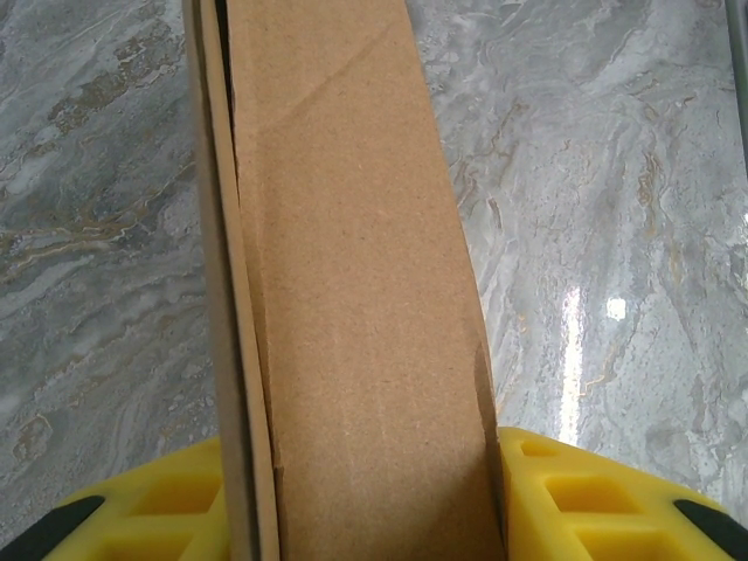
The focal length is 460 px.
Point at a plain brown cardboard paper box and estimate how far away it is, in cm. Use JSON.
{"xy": [359, 447], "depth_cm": 7.3}
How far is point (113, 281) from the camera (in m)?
0.276
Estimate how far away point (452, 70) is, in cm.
37.1
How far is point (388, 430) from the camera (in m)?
0.076
